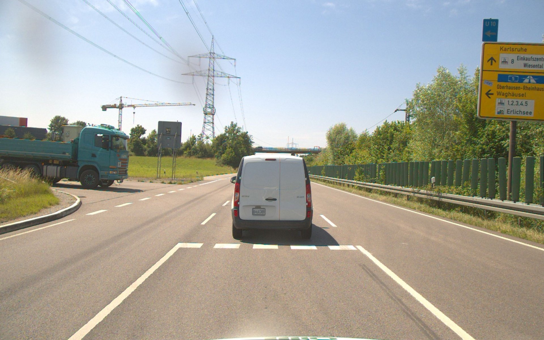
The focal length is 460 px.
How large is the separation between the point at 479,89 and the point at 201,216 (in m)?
10.2

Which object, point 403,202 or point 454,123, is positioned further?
point 454,123

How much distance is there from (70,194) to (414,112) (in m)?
18.9

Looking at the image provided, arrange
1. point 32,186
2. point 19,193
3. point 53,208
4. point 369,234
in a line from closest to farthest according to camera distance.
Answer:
point 369,234 → point 53,208 → point 19,193 → point 32,186

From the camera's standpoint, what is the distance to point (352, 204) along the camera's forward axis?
64.8 ft

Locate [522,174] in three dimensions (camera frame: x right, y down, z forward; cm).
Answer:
(694, 19, 1293)

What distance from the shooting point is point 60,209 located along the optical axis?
47.3 feet

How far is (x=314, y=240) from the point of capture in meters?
9.78

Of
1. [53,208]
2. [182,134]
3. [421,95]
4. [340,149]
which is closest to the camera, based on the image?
[53,208]

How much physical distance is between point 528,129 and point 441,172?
3.64 metres

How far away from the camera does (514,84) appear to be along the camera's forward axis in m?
15.6

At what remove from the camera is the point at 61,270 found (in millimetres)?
6704

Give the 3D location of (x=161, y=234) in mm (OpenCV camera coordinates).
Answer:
(-2539, 1430, 10149)

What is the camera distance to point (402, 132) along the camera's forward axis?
33.7 m

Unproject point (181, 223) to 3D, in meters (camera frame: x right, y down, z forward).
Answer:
(-2.54, 1.44, 12.23)

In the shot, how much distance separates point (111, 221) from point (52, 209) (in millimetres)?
3057

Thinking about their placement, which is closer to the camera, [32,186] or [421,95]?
[32,186]

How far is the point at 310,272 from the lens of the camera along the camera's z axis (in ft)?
22.4

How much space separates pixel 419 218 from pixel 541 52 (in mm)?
6920

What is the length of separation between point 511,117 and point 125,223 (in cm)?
1287

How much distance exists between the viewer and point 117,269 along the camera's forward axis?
6.86 m

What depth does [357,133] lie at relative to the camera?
203 ft

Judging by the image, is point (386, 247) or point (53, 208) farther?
point (53, 208)
